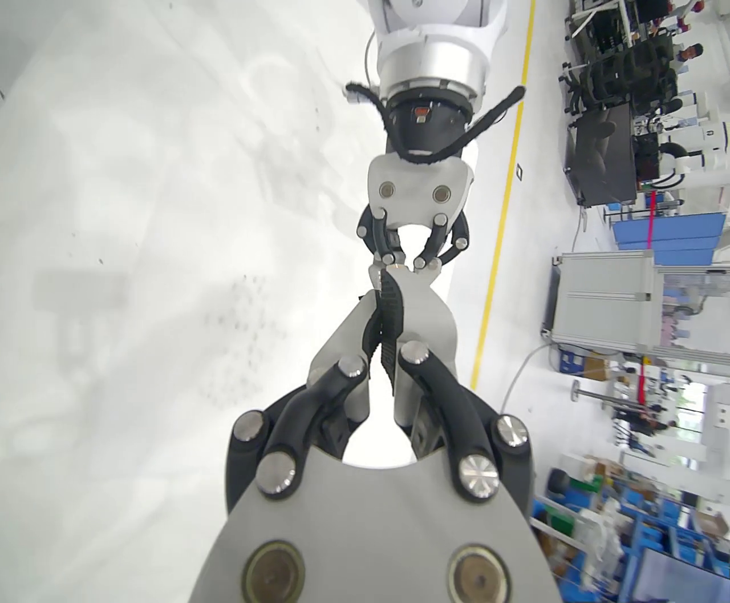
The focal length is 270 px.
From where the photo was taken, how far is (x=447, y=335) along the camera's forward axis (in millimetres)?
95

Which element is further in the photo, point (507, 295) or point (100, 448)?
point (507, 295)

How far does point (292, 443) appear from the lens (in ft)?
0.216

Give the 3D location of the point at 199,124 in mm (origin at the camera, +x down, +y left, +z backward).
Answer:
(-170, 175, -274)

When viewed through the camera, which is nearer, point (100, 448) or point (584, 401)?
point (100, 448)

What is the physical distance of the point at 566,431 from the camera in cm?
326.6

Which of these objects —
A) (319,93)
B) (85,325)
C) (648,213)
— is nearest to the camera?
(85,325)

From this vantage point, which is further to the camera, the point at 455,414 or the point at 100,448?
the point at 100,448

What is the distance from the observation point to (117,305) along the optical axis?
0.234m

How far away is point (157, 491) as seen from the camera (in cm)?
25.0

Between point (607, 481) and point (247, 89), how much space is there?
5.129 meters

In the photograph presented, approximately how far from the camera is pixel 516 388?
235.3 cm

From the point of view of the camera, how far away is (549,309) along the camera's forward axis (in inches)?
110.20

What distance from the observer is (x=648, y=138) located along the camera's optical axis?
2644 mm

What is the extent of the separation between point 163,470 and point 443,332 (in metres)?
0.323

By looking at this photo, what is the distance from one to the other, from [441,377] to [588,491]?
4137 millimetres

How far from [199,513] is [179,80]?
45.2 cm

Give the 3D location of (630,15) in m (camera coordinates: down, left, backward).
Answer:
(-3.449, -3.321, -2.946)

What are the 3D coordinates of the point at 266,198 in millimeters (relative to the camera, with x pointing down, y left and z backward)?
(-106, 118, -318)

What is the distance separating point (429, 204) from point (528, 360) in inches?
110.93

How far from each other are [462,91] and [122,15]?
331 mm

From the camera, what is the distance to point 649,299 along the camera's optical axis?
2.125 meters

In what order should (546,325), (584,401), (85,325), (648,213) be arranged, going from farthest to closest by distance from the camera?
1. (648,213)
2. (584,401)
3. (546,325)
4. (85,325)
